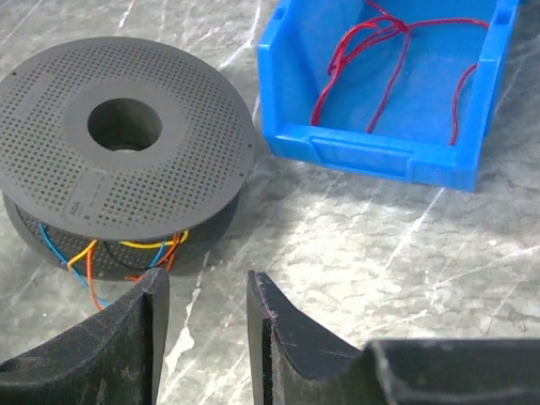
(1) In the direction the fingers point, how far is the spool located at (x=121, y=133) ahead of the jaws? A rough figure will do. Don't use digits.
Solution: twenty-two centimetres
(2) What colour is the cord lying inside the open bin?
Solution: The cord inside the bin is red.
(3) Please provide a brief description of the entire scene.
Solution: A perforated spool with several coloured wires around its core and an open plastic bin holding some cord rest on a veined, stone-like surface. Dark gripper fingers are visible along the lower edge of the photo.
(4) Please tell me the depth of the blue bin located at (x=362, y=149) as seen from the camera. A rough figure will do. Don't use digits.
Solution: thirty-two centimetres
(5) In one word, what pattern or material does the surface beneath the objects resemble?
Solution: Marble
